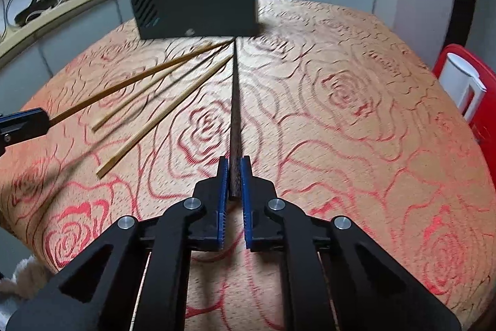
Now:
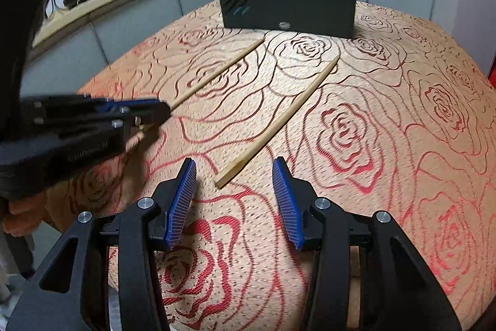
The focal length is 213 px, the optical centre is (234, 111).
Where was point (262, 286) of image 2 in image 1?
hidden
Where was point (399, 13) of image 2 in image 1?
[326, 5]
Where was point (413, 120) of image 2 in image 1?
[294, 110]
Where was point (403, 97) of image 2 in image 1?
[290, 88]
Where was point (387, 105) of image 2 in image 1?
[265, 98]
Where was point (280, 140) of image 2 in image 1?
[149, 138]
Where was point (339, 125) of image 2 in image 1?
[205, 121]
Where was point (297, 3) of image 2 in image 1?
[198, 10]
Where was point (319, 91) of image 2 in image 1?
[197, 91]
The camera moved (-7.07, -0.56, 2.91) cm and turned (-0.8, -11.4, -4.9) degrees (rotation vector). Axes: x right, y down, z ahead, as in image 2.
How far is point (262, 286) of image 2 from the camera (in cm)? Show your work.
Same point in image 1: hidden, so can't triangulate
Depth ~ 7.7 cm
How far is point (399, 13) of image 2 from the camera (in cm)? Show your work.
Same point in image 1: (326, 5)
Lens distortion: too large to triangulate
Depth ~ 37.5 cm
